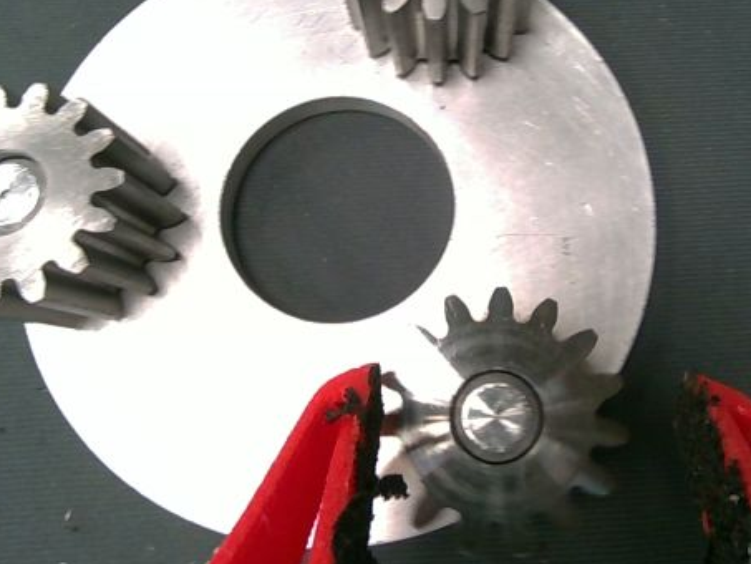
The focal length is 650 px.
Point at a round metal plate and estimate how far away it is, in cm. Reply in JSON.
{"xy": [184, 393], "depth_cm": 13.1}
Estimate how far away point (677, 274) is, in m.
0.145
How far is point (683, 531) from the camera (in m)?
0.135
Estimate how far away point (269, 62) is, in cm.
14.7
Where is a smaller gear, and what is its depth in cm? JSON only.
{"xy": [501, 440], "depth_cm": 9.4}
